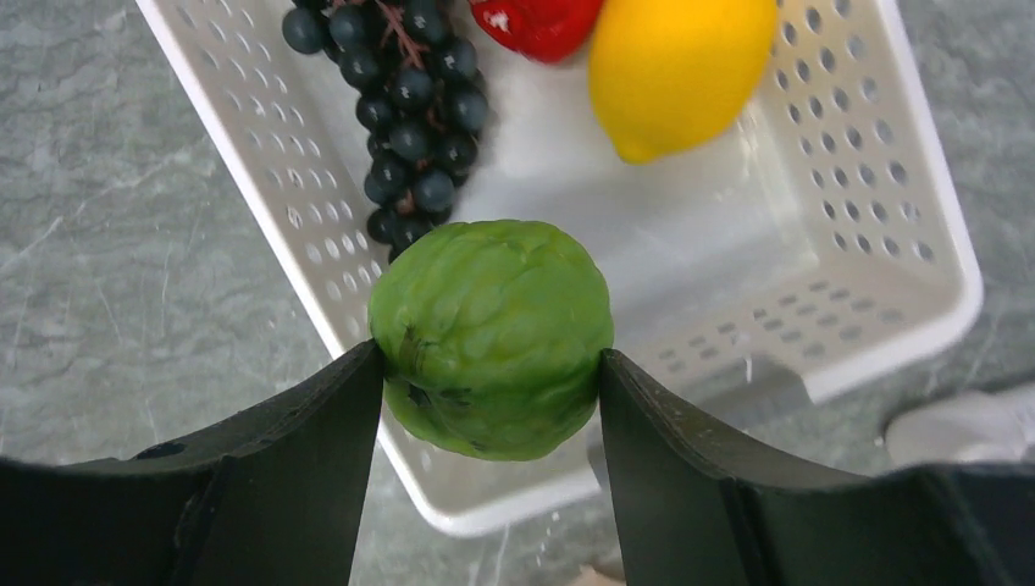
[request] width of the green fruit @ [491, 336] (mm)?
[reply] Something like 64 millimeters.
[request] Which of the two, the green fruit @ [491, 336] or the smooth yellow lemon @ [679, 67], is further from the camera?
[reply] The smooth yellow lemon sits farther back.
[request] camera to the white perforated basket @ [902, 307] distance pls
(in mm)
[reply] The camera is 188 millimeters from the white perforated basket @ [902, 307].
